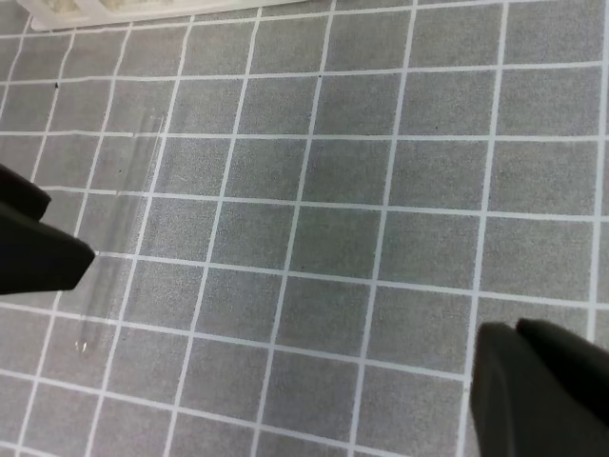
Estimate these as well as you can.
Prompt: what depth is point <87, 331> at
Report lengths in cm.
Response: 33.1 centimetres

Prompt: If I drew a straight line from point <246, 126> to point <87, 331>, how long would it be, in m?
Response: 0.148 metres

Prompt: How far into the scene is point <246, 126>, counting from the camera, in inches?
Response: 13.1 inches

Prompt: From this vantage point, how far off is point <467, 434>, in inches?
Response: 9.9 inches

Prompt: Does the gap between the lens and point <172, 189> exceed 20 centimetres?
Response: yes

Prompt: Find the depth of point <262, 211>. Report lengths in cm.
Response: 31.4 centimetres

